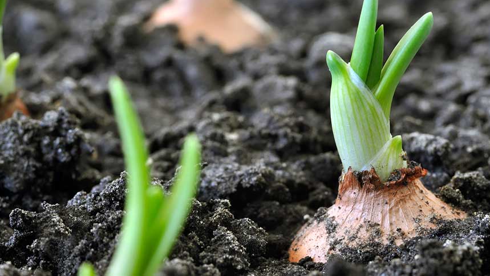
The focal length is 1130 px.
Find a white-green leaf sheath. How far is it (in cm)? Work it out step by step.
Location: (360, 122)
Edges: (329, 51), (384, 179)
Apparent span = sqrt((384 - 329)^2 + (179 - 51)^2) = 139 px
Real span: about 4.2 cm
Depth = focal length * real span / apparent span = 1130 * 4.2 / 139 = 34.1 cm
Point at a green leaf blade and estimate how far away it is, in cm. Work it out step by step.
Location: (401, 60)
Edges: (379, 102), (429, 12)
Apparent span = sqrt((429 - 379)^2 + (102 - 12)^2) = 103 px
Real span: about 3.0 cm
Depth = focal length * real span / apparent span = 1130 * 3.0 / 103 = 32.9 cm
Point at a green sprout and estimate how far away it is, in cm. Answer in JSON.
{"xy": [371, 92], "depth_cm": 33.7}
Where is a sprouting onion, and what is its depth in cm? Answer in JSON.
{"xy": [371, 152], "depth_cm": 34.1}
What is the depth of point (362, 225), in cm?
34.4
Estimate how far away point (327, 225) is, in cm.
35.1
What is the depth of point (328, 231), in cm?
34.9
